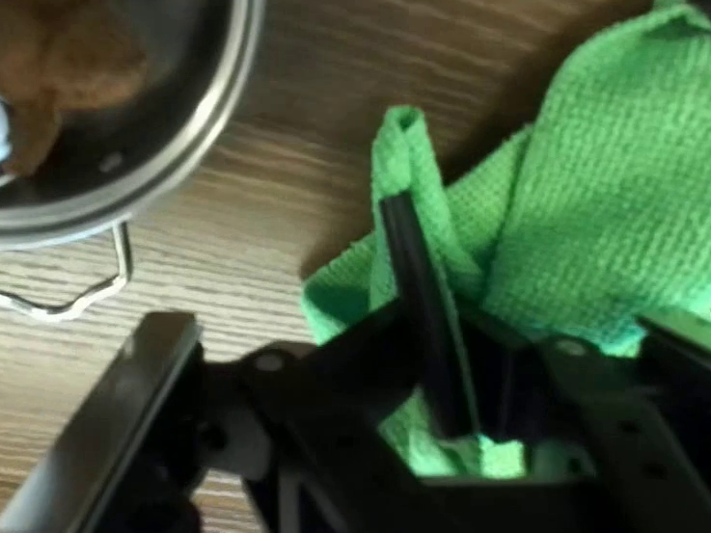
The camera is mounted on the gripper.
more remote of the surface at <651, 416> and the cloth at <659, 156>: The cloth at <659, 156>.
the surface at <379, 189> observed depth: 15 centimeters.
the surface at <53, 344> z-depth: 18 centimeters.
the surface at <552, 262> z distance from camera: 15 centimeters.
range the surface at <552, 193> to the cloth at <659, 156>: 2 centimeters.
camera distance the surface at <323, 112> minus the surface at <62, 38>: 4 centimeters.
